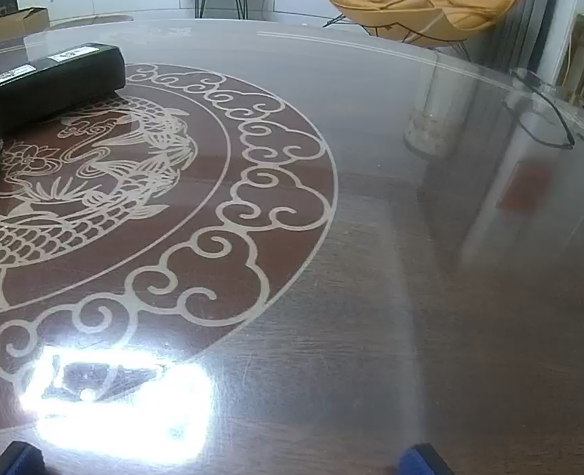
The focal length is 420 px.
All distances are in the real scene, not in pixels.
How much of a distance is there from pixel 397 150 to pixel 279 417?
0.19 m

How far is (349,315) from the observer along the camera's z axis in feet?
0.50

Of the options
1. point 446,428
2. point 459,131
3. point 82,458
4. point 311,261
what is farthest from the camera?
point 459,131

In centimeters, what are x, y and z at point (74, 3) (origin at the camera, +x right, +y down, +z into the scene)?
(-134.7, -171.2, 227.3)

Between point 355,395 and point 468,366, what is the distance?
0.163 feet

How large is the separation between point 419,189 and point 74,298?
18.2cm

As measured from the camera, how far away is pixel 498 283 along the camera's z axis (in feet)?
0.59

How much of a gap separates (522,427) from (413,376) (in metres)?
0.05

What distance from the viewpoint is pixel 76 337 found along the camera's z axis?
128mm

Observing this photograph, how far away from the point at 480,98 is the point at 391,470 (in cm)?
39.5

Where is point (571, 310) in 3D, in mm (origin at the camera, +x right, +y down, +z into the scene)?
(146, 27, 178)

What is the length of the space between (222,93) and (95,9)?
2789 millimetres

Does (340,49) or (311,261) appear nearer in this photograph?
(311,261)

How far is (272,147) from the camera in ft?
0.77

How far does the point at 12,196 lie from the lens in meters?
0.18

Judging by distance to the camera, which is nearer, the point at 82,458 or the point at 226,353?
the point at 82,458

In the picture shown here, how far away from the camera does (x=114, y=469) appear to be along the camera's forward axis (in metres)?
0.10

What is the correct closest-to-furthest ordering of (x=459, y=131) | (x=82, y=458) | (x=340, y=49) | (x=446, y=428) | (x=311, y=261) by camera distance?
(x=82, y=458) < (x=446, y=428) < (x=311, y=261) < (x=459, y=131) < (x=340, y=49)

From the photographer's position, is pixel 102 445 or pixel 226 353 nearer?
pixel 102 445

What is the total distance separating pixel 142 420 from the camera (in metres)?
0.11

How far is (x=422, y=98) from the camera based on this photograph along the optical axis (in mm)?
346

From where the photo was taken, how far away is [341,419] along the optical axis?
12.0 centimetres

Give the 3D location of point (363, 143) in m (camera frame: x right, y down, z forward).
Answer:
(0.045, -0.059, 0.256)
